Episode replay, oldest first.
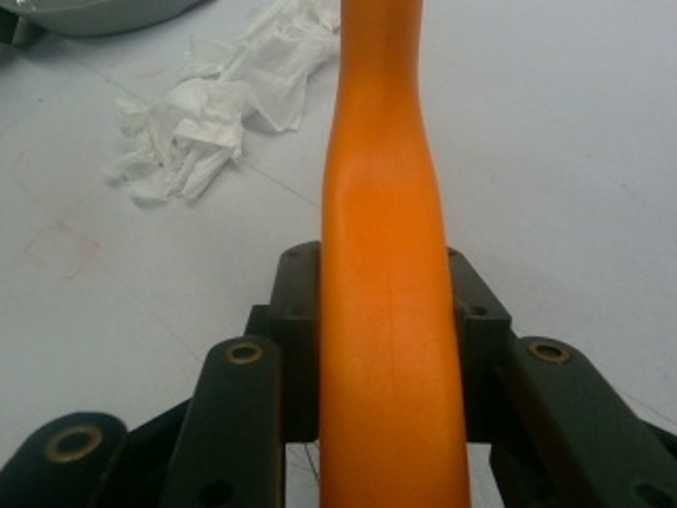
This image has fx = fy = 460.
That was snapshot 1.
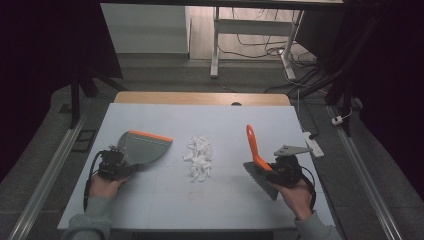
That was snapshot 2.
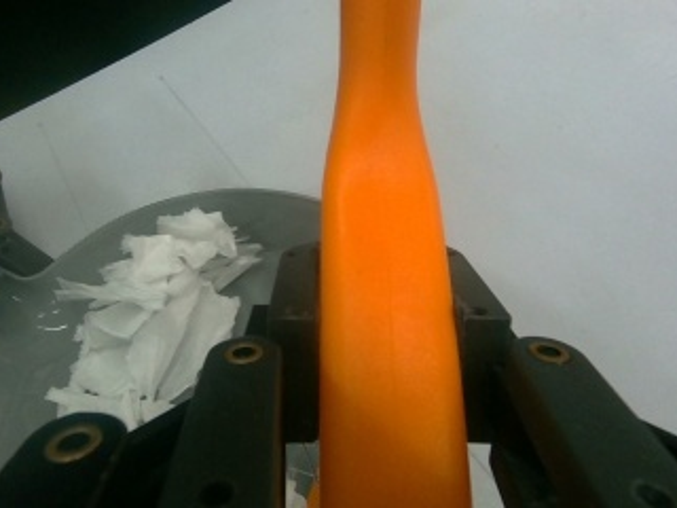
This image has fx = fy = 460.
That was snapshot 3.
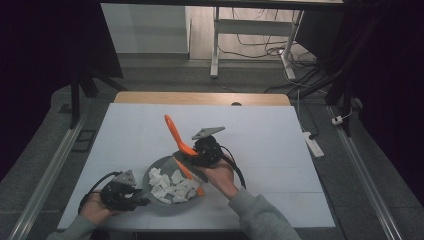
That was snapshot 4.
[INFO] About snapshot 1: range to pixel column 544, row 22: 27 centimeters.
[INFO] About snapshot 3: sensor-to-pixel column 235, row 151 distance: 28 centimeters.
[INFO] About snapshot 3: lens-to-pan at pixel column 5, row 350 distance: 19 centimeters.
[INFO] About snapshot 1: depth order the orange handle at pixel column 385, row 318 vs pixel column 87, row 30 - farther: Pixel column 87, row 30.
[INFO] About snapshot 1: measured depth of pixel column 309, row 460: 17 centimeters.
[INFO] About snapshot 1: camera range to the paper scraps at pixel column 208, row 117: 24 centimeters.
